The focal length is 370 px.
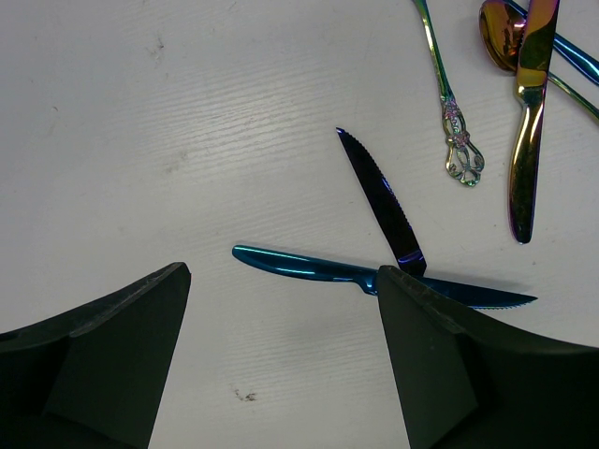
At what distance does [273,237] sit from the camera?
0.272 meters

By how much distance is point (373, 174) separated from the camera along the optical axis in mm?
261

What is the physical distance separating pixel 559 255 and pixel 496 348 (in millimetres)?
242

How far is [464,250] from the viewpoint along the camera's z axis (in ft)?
0.855

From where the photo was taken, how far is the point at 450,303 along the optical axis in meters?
0.100

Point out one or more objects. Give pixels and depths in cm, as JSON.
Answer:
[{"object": "teal knife", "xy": [309, 268], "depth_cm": 26.9}, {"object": "dark blue knife", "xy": [379, 192], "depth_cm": 26.1}, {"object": "gold knife", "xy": [527, 131], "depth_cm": 24.9}, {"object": "ornate-handled utensil", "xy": [460, 150], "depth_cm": 25.5}]

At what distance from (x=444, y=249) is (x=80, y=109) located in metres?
0.291

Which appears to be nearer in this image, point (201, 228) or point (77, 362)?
point (77, 362)

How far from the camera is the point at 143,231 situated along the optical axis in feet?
0.919

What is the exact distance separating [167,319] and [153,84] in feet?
0.684

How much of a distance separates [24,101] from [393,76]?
279 millimetres

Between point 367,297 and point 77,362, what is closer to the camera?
point 77,362

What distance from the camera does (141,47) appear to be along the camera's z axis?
26.8cm

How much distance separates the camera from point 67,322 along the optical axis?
8.6 centimetres

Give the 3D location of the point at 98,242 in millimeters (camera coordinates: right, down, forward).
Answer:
(-154, 10, 284)

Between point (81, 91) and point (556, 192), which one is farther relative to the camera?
point (81, 91)

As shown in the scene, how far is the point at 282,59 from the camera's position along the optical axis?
261 millimetres

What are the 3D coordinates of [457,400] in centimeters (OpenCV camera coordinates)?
(3.5, 3.7, 7.8)
